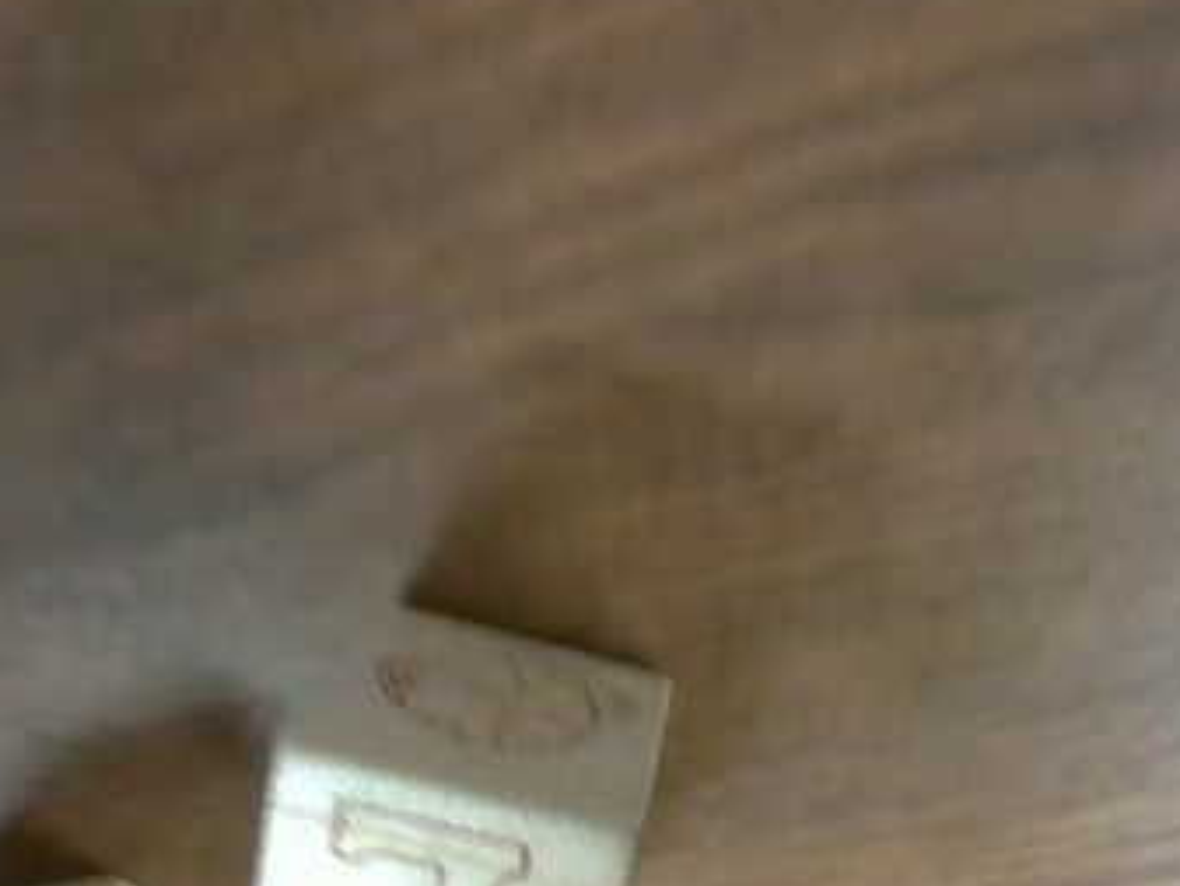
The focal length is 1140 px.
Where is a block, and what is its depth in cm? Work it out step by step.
Position in the image: (467, 765)
Opposite edges: (270, 799), (620, 885)
Apparent span = √((620 − 270)² + (885 − 799)²) = 360 px
Real span ≈ 3.1 cm
Distance = focal length × real span / apparent span = 1140 × 3.1 / 360 = 9.8 cm
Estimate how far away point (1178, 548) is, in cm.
11.0
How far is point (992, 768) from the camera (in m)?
0.119
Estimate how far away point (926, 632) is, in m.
0.114
